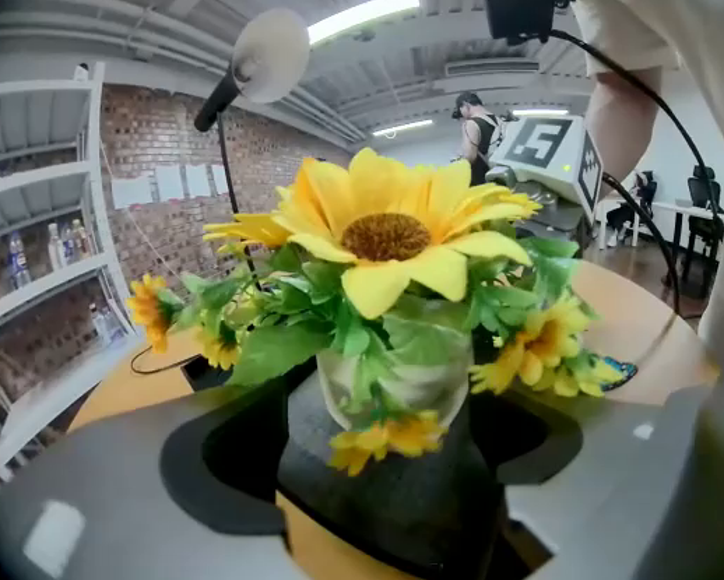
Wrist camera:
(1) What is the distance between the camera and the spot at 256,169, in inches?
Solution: around 82.6 in
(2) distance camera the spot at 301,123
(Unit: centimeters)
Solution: around 276.4 cm
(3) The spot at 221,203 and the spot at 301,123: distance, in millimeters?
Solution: around 2144 mm
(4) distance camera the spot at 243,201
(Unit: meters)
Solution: around 1.996 m
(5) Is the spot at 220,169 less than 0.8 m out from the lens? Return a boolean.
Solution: false
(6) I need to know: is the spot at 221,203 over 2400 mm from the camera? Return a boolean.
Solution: false
